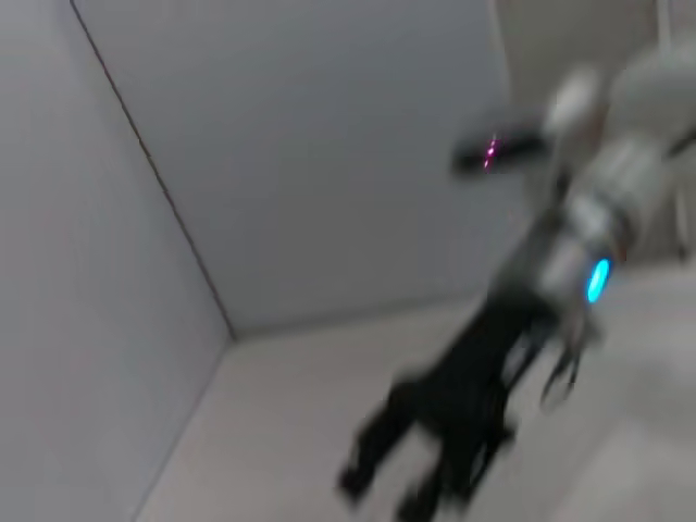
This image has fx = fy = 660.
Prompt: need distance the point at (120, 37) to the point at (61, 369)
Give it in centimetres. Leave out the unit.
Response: 31.7

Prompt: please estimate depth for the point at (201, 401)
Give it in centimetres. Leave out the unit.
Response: 73.0

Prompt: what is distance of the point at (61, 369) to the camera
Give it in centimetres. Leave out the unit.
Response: 56.1

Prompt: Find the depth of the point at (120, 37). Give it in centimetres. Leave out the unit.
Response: 64.1

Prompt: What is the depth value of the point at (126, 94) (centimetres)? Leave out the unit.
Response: 67.5

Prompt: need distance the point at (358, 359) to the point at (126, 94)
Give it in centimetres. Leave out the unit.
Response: 36.1

